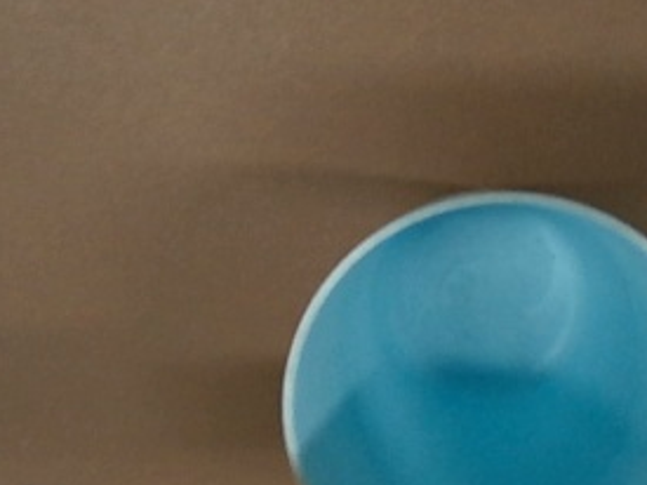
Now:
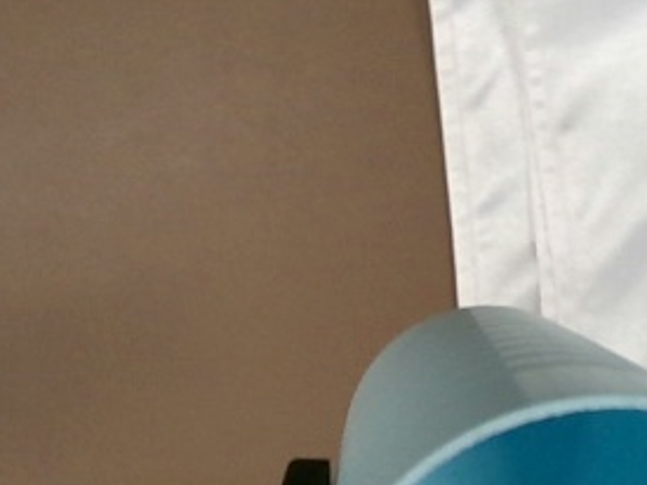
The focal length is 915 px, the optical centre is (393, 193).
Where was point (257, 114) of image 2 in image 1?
out of view
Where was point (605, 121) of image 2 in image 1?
out of view
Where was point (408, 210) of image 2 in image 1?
out of view
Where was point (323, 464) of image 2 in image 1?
on the gripper
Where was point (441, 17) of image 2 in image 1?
out of view
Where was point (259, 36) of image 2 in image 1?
out of view
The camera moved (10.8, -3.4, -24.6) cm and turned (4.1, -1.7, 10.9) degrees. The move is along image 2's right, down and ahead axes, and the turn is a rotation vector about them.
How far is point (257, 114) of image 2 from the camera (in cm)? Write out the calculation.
Match in image 1: out of view, so can't triangulate
Depth: about 47.3 cm
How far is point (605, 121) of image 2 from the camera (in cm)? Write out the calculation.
Match in image 1: out of view, so can't triangulate
Depth: about 46.1 cm
